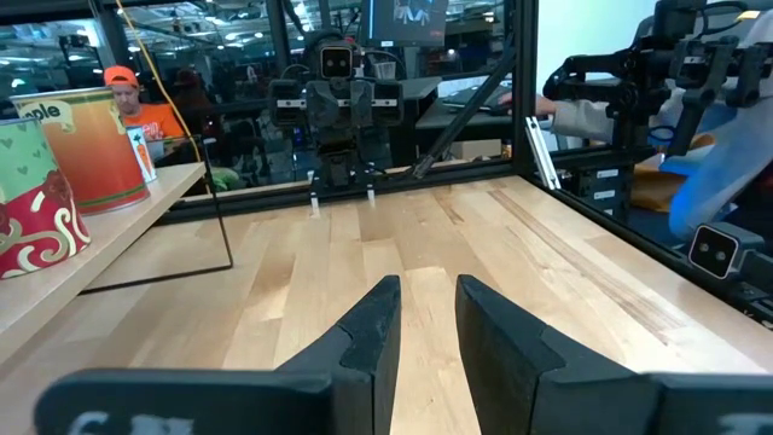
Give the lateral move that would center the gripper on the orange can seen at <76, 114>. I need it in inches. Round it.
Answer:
10in to the left
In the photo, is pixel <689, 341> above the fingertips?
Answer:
no
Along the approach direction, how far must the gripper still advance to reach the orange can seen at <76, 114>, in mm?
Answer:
~216mm
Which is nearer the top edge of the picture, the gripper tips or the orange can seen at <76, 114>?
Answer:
the orange can seen at <76, 114>
